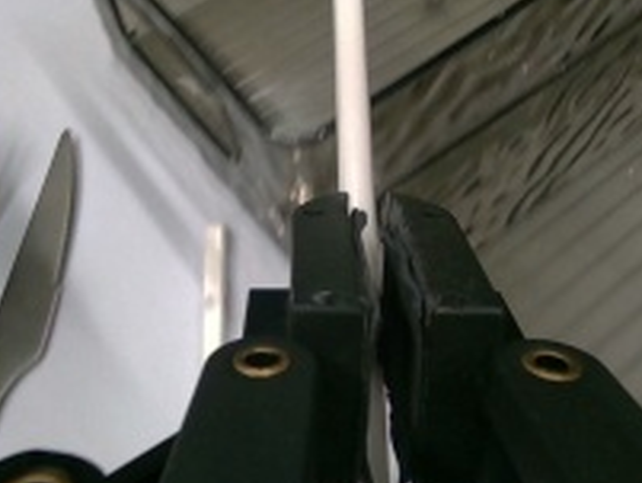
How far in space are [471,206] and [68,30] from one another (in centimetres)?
21.5

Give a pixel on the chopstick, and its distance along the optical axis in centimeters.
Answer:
[346,23], 12.7 centimeters

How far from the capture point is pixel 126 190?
0.269m

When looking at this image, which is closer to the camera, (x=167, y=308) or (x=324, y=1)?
(x=167, y=308)

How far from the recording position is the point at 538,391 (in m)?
0.067

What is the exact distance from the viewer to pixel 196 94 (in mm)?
227

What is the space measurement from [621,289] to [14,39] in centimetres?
28.2

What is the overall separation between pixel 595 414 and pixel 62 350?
0.206 m

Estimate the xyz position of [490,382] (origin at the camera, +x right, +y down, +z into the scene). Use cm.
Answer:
(1.7, 1.4, 7.2)

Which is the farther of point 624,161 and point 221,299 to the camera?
point 624,161

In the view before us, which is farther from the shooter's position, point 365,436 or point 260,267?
point 260,267

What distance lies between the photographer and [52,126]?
28.8 centimetres

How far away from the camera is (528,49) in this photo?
0.726 ft

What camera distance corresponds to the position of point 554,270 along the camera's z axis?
0.240m

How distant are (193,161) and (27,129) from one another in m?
0.077

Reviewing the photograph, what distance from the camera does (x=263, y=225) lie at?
24.9cm

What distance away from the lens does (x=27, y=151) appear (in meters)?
0.281

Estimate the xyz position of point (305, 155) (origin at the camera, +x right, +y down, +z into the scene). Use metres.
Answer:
(-0.004, -0.023, 0.181)
